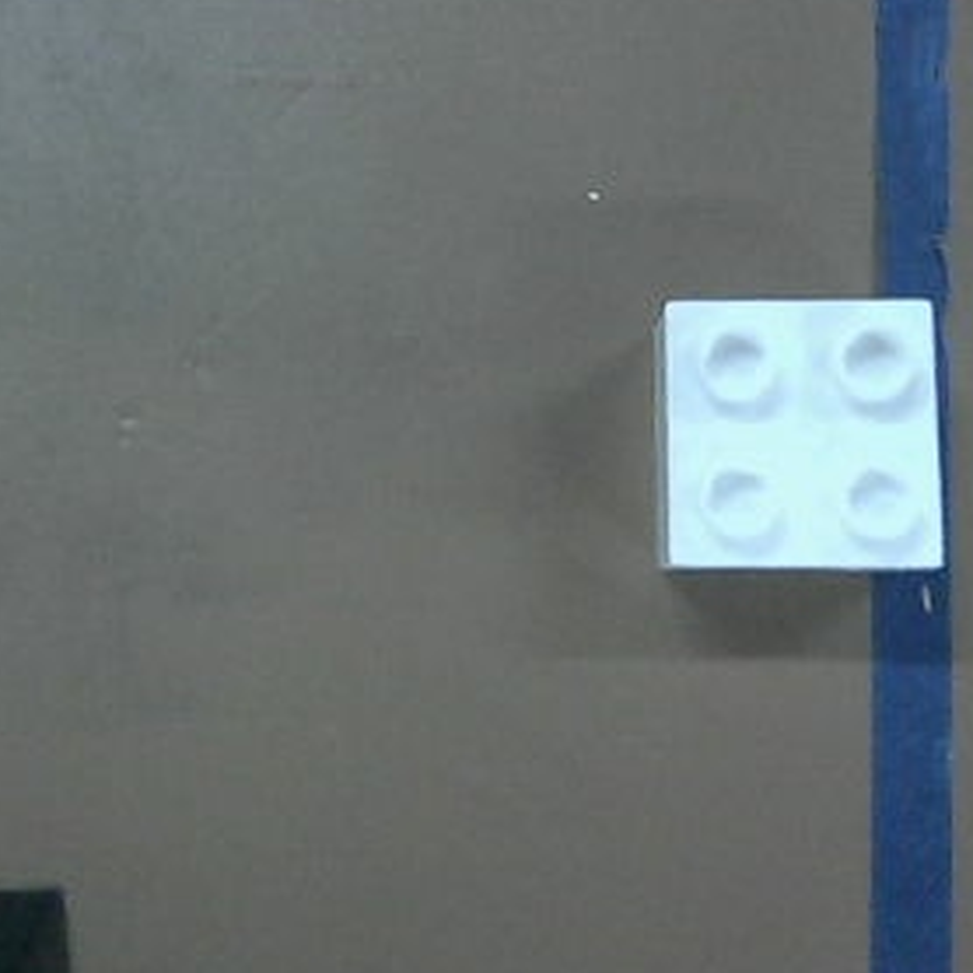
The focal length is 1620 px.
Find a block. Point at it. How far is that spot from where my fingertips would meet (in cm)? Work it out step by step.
Where the fingertips would meet: at (550, 937), depth ≈ 16.0 cm
Block: at (796, 407), depth ≈ 19.4 cm
Ahead = object depth - fingertip depth = 19.4 - 16.0 = 3.4 cm
Right of the fingertips ≈ 3.2 cm
Down from the fingertips ≈ -5.1 cm
Straight-line distance = √(ahead² + right² + down²) = √(3.4² + 3.2² + (-5.1)²) = 6.9 cm
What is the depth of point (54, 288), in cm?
22.0
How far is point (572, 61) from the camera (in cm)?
22.3
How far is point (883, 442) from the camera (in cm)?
19.3
